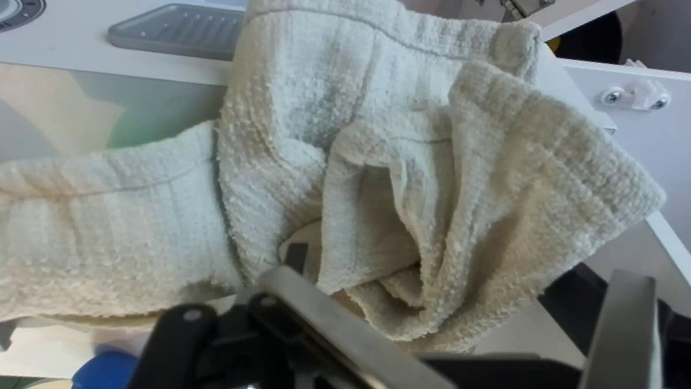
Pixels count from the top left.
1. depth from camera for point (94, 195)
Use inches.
around 5.7 in
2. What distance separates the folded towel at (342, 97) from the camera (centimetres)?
around 16.3 cm
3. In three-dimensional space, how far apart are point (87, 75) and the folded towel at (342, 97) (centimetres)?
around 9.8 cm
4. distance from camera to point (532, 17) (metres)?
around 0.260 m
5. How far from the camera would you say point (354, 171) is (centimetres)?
around 16.5 cm
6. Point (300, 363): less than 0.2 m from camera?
yes
